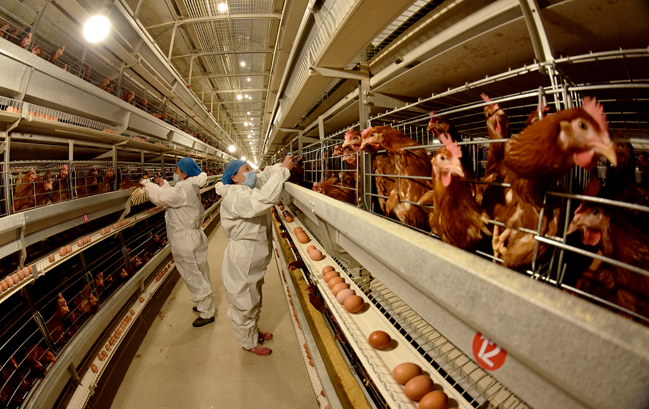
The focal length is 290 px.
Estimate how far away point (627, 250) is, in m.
0.94
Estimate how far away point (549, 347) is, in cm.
67.8
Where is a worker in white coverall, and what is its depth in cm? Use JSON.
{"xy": [247, 242], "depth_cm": 247.6}
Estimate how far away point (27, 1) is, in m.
2.10
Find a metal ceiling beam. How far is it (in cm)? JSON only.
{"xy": [214, 19], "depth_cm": 382.8}
